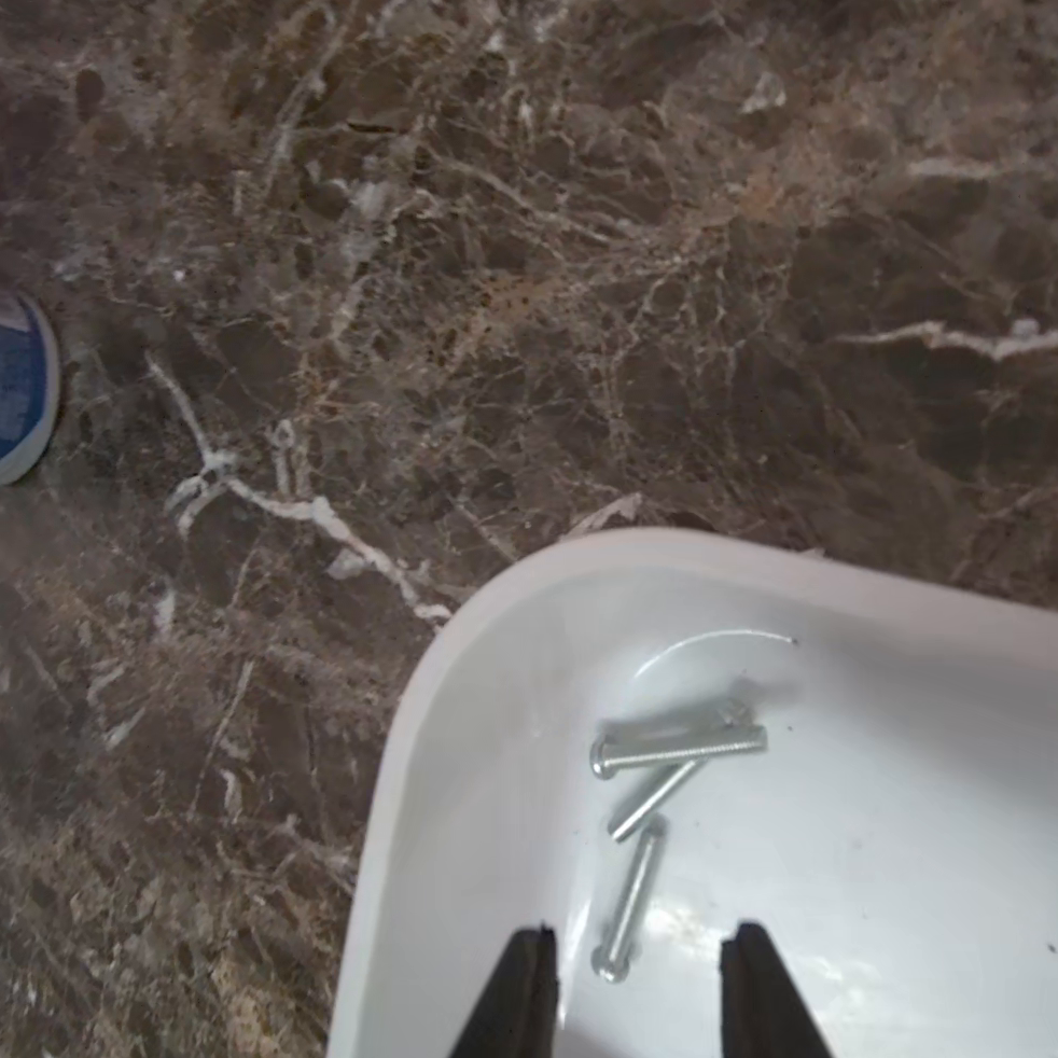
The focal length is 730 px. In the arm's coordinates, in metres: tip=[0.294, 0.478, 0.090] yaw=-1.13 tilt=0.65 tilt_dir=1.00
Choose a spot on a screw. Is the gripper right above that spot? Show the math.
Screw: pixel (615, 948)
Spot straight below the gripper: (750, 825)
Offset right in the image ≈ -0.032 m
Offset up in the image ≈ -0.029 m
Image right, in the arm's axes = (cos(yaw), sin(yaw)) = (cos(-1.13), sin(-1.13)) = (0.427, -0.904)
Image up, in the arm's axes = (-sin(yaw), cos(yaw)) = (0.904, 0.427)
Move = offset right · image right + offset up · image up = -0.032 · (0.427, -0.904) + (-0.029) · (0.904, 0.427) = (-0.040, 0.017) m
New position = tip + move = (0.294, 0.478) + (-0.040, 0.017) = (0.254, 0.495) m
Length of the move = √((-0.040)² + 0.017²) = 0.043 m
Lined up (within 0.02 m)? 0.043 ≥ 0.02, so no
